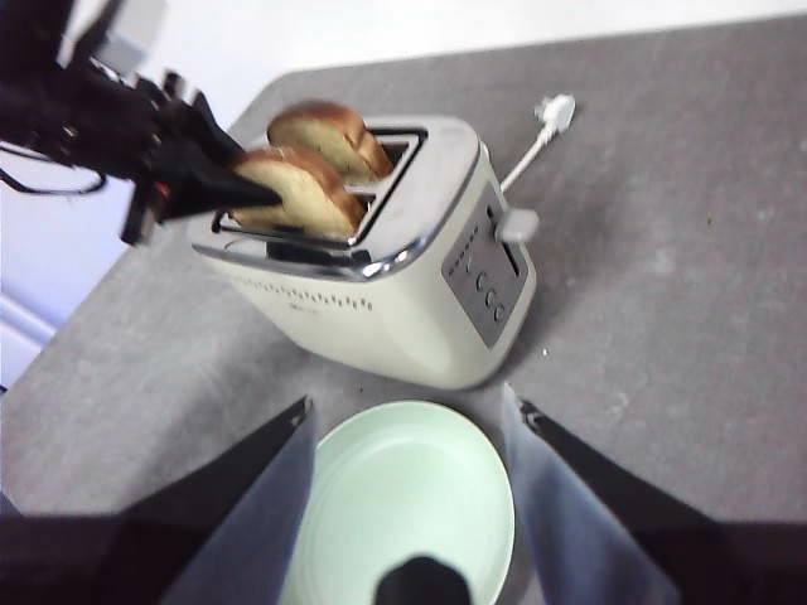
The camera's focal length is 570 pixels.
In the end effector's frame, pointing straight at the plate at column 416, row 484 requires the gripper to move down.
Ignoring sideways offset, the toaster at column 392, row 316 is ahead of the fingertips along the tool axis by 25.9 cm.
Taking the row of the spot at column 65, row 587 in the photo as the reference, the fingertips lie above it.
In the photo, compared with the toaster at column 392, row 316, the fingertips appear lower.
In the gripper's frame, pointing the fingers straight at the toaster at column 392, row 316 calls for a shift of 1.5 cm to the left and 8.1 cm down.
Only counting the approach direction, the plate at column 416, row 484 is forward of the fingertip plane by 26.3 cm.
